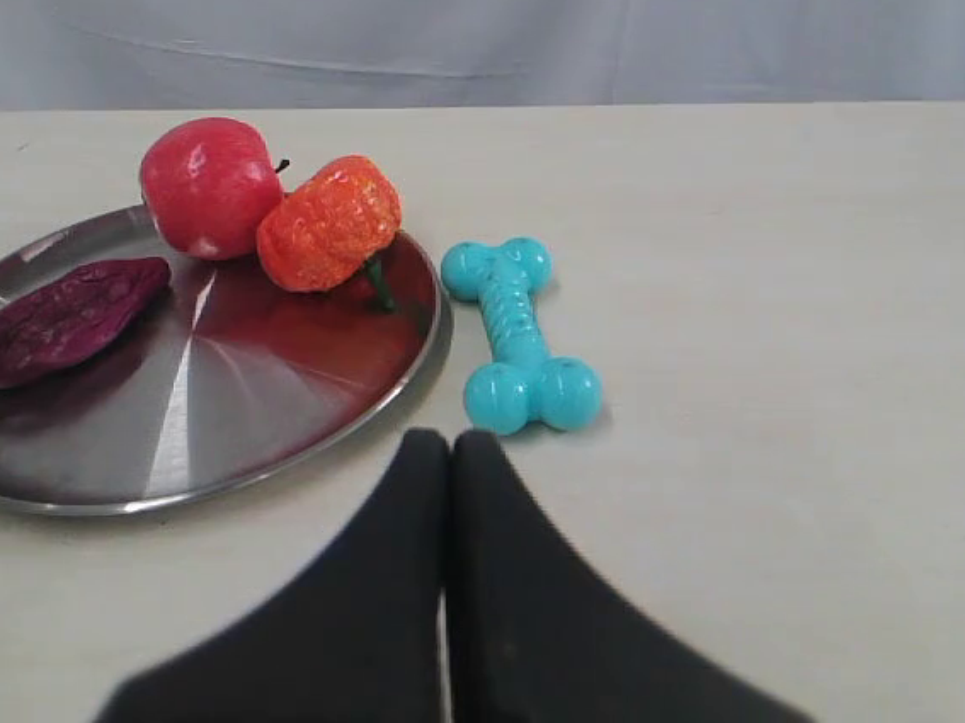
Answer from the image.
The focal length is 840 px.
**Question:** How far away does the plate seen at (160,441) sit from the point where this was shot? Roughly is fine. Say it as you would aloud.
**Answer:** Three hundred seventy-nine millimetres.

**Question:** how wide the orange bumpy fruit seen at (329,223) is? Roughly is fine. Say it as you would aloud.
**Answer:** Fifty-four millimetres.

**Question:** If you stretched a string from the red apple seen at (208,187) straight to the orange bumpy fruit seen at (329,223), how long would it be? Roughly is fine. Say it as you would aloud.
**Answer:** Seventy-six millimetres.

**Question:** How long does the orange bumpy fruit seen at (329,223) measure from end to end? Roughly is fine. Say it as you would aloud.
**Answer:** Eighty-three millimetres.

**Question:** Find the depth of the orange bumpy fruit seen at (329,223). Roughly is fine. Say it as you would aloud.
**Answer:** Four hundred thirty-seven millimetres.

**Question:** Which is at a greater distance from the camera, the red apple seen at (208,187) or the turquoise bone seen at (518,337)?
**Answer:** The red apple.

